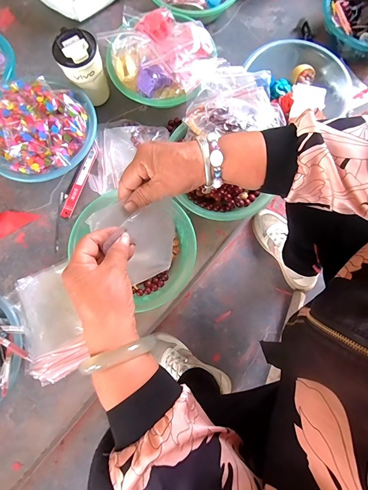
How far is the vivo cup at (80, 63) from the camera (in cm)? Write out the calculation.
Endpoints: (61, 28), (105, 102)
True size ≈ 18.7 cm
Size in pixels = √((105 − 61)² + (102 − 28)²) = 86 px
Focal length ≈ 280 px
Distance from the camera = focal length × true size ÷ size in pixels = 280 × 18.7 ÷ 86 = 60.9 cm
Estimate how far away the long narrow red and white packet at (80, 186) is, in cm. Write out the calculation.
Endpoints: (95, 145), (63, 218)
True size ≈ 17.8 cm
Size in pixels = √((95 − 63)² + (218 − 145)²) = 80 px
Distance from the camera = focal length × true size ÷ size in pixels = 280 × 17.8 ÷ 80 = 62.3 cm
